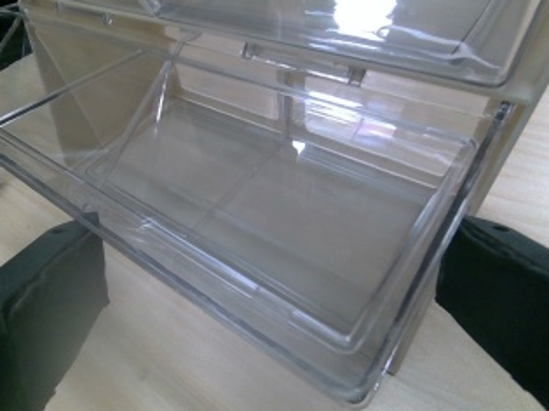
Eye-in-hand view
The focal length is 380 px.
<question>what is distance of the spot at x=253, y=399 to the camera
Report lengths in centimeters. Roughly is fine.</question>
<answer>roughly 18cm</answer>
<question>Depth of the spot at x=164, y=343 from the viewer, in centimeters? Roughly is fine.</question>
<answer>roughly 20cm</answer>
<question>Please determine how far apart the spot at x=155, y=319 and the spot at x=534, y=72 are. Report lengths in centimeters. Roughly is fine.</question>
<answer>roughly 19cm</answer>
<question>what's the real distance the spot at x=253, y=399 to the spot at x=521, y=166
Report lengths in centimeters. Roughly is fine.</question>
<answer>roughly 23cm</answer>
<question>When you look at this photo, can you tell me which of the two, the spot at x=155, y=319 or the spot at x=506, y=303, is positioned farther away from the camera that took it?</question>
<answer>the spot at x=155, y=319</answer>
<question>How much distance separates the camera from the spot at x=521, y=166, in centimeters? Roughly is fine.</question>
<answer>roughly 27cm</answer>
